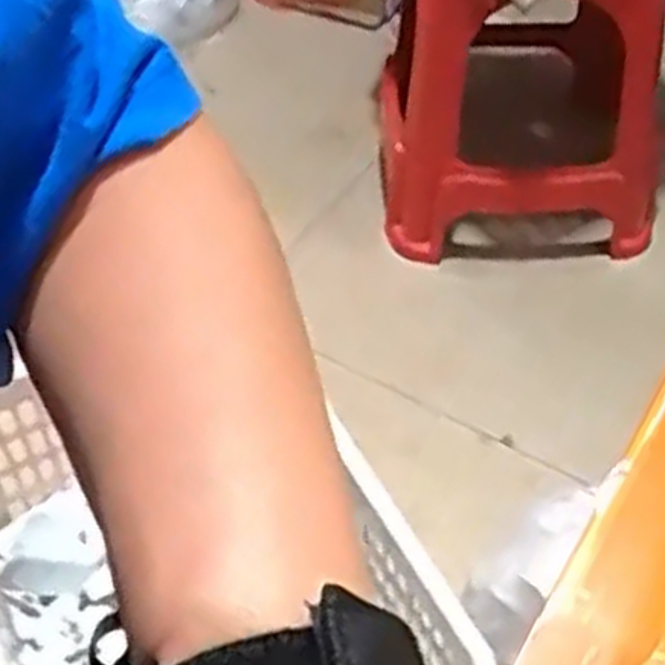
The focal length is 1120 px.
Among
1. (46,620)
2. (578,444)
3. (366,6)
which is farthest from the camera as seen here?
(366,6)

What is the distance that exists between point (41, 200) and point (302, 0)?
1.563 metres

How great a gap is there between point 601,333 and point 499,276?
16.8cm

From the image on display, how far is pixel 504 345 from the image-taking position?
53.12 inches

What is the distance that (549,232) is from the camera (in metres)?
1.413

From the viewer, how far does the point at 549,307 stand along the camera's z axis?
1332 millimetres

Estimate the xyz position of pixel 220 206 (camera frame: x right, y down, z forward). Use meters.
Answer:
(-0.029, -0.033, 0.291)

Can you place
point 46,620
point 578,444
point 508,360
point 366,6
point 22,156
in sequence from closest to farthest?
point 22,156, point 46,620, point 578,444, point 508,360, point 366,6

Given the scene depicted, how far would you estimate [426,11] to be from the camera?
1178 mm

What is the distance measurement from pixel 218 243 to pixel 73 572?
2.756 ft

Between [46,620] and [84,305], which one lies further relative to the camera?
[46,620]

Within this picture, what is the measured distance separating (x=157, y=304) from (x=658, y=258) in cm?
125.4

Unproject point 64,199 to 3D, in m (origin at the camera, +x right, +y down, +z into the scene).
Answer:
(-0.066, -0.033, 0.282)

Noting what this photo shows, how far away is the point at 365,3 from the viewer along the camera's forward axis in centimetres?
166.1

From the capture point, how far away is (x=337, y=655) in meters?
0.215

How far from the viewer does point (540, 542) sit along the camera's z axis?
3.005ft

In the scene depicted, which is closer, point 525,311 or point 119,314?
point 119,314

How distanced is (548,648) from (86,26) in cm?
19.1

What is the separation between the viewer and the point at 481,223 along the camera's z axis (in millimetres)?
1443

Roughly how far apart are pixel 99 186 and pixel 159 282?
0.099ft

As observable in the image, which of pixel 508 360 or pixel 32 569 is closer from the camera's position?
pixel 32 569

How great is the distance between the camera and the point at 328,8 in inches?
68.39

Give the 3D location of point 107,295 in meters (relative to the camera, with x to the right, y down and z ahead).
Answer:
(-0.055, -0.009, 0.277)
